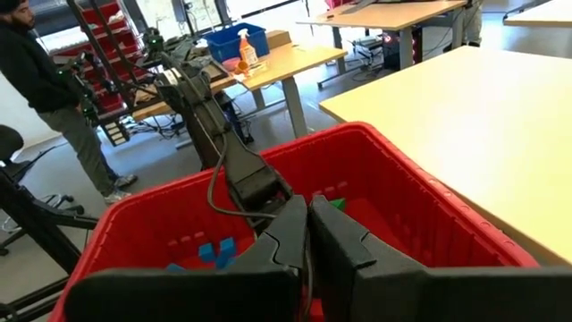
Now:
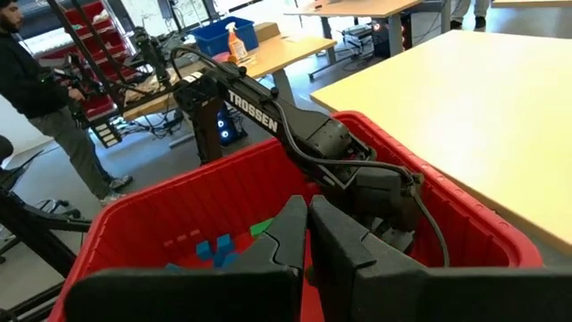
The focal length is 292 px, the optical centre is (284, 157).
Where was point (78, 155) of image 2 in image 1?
[85, 151]
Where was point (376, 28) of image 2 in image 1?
[387, 40]
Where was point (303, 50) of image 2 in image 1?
[313, 59]
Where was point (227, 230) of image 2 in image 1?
[231, 233]
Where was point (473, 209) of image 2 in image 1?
[478, 227]
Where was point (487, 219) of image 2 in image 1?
[493, 237]
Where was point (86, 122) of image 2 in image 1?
[96, 120]
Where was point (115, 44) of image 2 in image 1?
[129, 44]
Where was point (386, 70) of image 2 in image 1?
[396, 82]
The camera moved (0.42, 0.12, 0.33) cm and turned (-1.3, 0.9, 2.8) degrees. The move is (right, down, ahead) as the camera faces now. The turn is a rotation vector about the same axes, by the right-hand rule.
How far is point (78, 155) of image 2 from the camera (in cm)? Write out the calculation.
Same point in image 1: (85, 151)
Lens distortion: small
With the camera's turn undone = (85, 151) rotated by (1.3, -0.9, -2.8) degrees = (78, 154)
Parallax in y = 154 - 155 = -1 px, too small to triangulate
Depth: about 219.8 cm
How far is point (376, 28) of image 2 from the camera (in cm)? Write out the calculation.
Same point in image 1: (387, 40)
Lens distortion: small
With the camera's turn undone = (387, 40) rotated by (1.3, -0.9, -2.8) degrees = (377, 28)
Parallax in x = 377 - 376 = 1 px, too small to triangulate
Depth: about 326.3 cm
